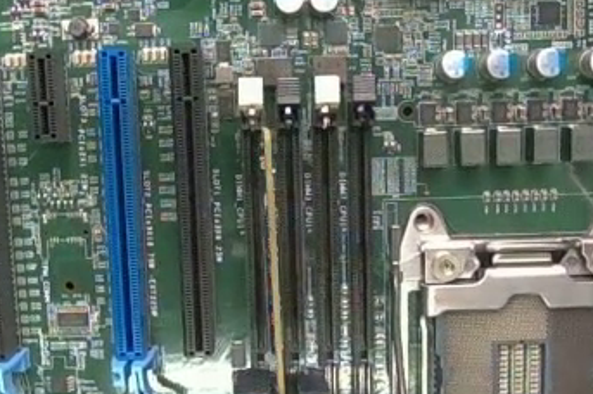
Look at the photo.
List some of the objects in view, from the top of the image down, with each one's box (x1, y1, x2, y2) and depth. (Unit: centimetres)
white plastic connector: [313, 74, 342, 111], 18.0 cm
white plastic connector: [237, 76, 265, 111], 18.1 cm

